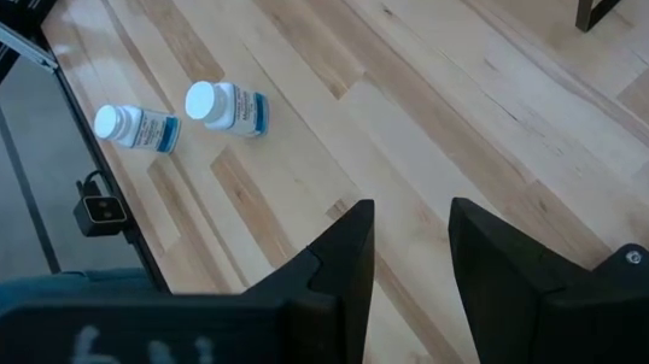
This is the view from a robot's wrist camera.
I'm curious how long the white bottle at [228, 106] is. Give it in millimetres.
Approximately 85 millimetres.
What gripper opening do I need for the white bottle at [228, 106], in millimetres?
Approximately 49 millimetres.
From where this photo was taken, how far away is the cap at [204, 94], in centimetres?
Approximately 38.3 centimetres.
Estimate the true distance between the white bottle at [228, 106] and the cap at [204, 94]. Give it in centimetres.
Approximately 2.5 centimetres.
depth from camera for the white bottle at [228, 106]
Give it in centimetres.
Approximately 39.6 centimetres.
